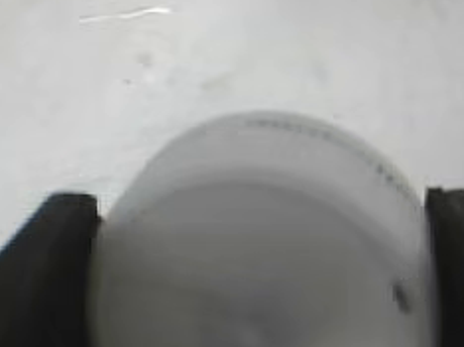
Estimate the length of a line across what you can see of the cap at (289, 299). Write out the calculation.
Real size ≈ 3.6 cm
Endpoints: (88, 299), (433, 299)
Size in pixels = 433 - 88 = 345 px
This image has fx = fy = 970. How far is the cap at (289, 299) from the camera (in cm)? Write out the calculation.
Distance from the camera = focal length * real size / size in pixels = 970 * 3.6 / 345 = 10.1 cm
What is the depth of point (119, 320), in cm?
10.0
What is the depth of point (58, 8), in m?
0.225
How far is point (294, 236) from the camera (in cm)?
9.3
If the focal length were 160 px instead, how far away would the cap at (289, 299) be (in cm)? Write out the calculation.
Distance from the camera = focal length * real size / size in pixels = 160 * 3.6 / 345 = 1.7 cm
